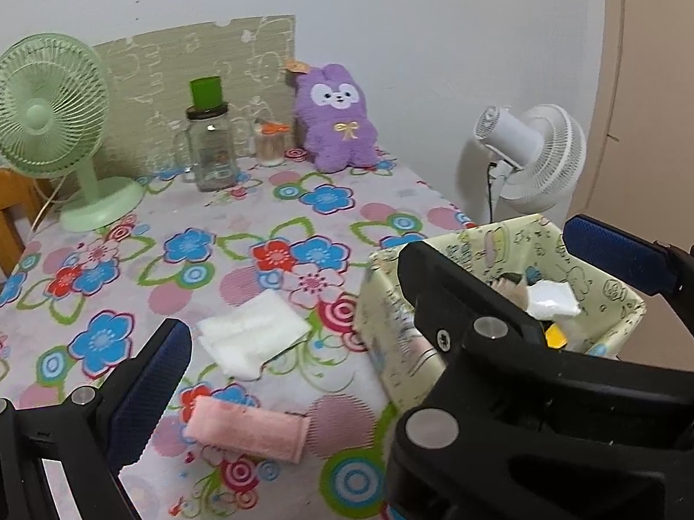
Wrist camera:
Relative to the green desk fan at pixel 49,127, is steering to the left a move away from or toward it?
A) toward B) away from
A) toward

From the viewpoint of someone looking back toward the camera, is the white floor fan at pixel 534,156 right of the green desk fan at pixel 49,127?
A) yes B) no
B) no

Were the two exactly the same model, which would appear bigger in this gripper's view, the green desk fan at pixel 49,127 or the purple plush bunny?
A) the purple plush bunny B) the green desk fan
B) the green desk fan

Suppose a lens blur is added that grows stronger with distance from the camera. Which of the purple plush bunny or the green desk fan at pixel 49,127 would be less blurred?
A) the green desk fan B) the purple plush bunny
A) the green desk fan

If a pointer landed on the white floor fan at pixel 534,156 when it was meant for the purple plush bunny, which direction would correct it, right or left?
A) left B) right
A) left

